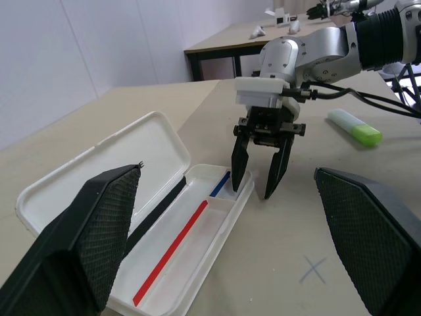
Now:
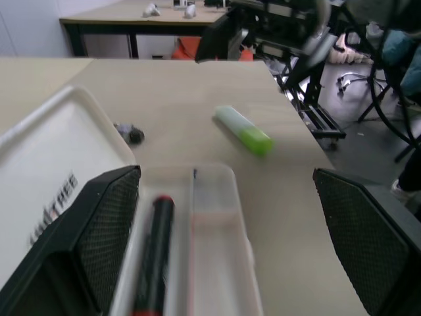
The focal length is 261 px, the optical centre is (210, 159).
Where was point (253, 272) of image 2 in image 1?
hidden
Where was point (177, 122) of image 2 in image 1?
hidden
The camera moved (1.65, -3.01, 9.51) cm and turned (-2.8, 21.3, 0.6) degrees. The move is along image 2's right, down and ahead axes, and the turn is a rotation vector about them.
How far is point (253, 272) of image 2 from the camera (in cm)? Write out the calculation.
Match in image 1: hidden, so can't triangulate
Estimated depth ≈ 15.9 cm
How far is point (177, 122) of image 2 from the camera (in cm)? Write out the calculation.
Match in image 1: hidden, so can't triangulate
Estimated depth ≈ 33.5 cm
